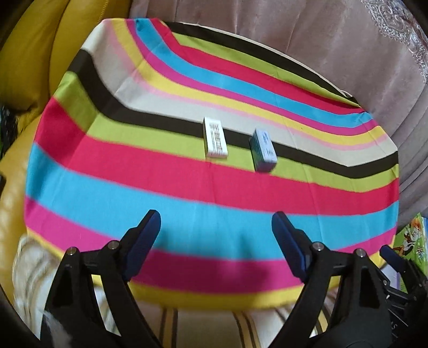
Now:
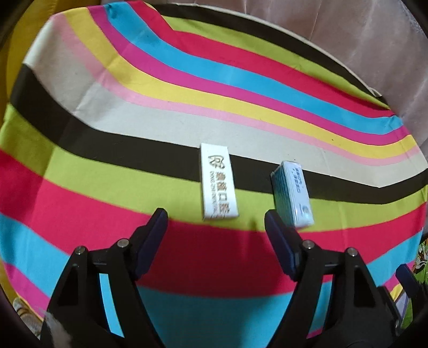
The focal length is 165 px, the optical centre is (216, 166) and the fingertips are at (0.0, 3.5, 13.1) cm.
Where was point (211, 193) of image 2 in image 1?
[211, 140]
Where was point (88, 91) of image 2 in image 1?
[125, 81]
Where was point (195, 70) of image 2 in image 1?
[196, 76]
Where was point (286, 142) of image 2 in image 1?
[262, 125]
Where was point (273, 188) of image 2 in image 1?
[251, 147]
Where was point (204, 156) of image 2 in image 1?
[206, 123]
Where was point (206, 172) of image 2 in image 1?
[208, 130]
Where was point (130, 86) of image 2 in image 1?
[152, 82]
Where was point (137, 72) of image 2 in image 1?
[156, 74]
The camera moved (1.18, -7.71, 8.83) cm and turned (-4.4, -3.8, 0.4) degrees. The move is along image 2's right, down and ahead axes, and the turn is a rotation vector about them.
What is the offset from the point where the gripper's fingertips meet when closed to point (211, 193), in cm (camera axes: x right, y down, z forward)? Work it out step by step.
Match in image 1: (211, 140)
Lens distortion: small
Without the rotation = (211, 140) rotated by (4.4, 3.8, -0.4) degrees = (222, 127)
Parallax in y = 127 - 193 = -66 px
Pixels from centre = 127 - 166 = -39 px
Depth = (focal length · move down - pixels from centre · move ahead) / parallax = (165 · (-7.71) - (-39) · 8.83) / (-66) = (-1272.15 - (-344.37)) / (-66) = -927.78 / (-66) = 14.1 cm
Right of the camera = (x - centre x) · depth / focal length = (211 - 216) · 14.1 / 165 = -0.4 cm
Down from the camera = (y - centre y) · depth / focal length = (193 - 166) · 14.1 / 165 = 2.3 cm
Offset = (right, down, depth) - fingertips = (-0.4, 2.3, 14.1) - (0.0, 3.5, 13.1) = (-0.4, -1.2, 1.0) cm
Between the fingers? maybe
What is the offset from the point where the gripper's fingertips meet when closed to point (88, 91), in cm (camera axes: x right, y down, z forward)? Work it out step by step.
Match in image 1: (125, 81)
Lens distortion: too large to triangulate
Depth by eye ≈ 15.3 cm
Right of the camera ≈ -17.0 cm
Down from the camera ≈ -9.9 cm
Offset = (right, down, depth) - fingertips = (-17.0, -9.9, 15.3) - (0.0, 3.5, 13.1) = (-17.0, -13.4, 2.2) cm
Between the fingers? no
